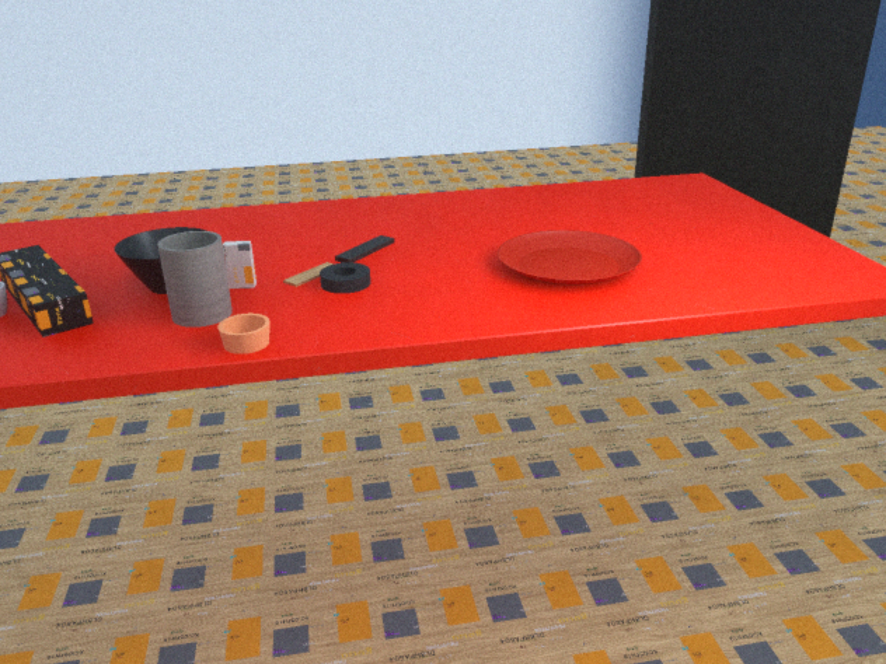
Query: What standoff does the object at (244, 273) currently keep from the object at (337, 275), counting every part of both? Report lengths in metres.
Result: Around 0.092m.
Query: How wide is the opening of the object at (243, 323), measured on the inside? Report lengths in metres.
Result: Around 0.050m.
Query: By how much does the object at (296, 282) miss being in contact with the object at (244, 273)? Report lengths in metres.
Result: Around 0.038m.
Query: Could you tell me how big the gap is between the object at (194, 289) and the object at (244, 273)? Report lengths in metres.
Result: Around 0.011m.
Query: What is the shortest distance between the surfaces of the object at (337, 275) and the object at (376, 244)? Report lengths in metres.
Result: Around 0.041m.
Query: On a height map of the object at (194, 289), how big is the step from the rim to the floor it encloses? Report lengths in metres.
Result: Around 0.095m.
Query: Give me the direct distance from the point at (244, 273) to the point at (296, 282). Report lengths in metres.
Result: Around 0.072m.
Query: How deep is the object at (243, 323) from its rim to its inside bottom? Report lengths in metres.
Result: Around 0.020m.
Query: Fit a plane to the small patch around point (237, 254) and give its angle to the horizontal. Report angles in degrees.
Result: Around 90°.
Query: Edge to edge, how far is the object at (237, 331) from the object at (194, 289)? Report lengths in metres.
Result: Around 0.048m.
